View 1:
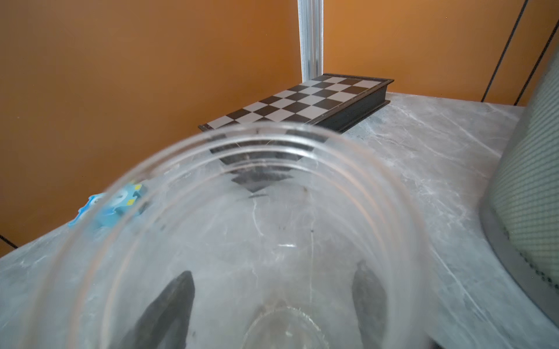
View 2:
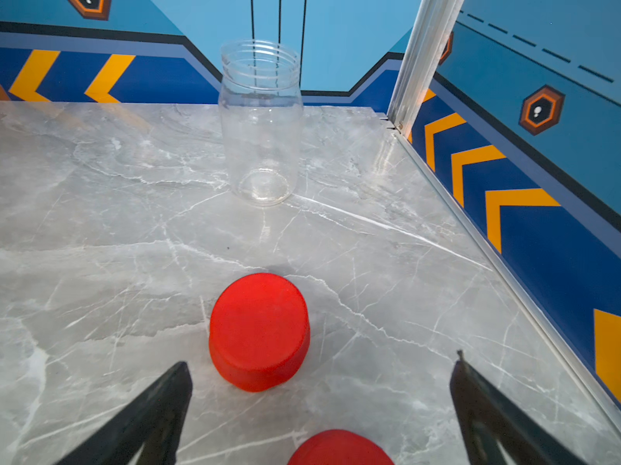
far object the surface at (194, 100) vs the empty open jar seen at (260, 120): The surface at (194, 100).
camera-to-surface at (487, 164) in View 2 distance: 34.5 centimetres.
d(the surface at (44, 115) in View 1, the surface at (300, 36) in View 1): 48.7 centimetres.
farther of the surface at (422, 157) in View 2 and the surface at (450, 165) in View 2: The surface at (422, 157) in View 2.
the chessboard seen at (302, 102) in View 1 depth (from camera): 33.5 centimetres.
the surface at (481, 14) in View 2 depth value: 32.8 centimetres.
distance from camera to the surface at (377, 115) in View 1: 34.2 centimetres.
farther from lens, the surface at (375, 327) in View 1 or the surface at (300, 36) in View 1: The surface at (300, 36) in View 1.
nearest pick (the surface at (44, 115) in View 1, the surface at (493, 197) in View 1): The surface at (493, 197) in View 1.
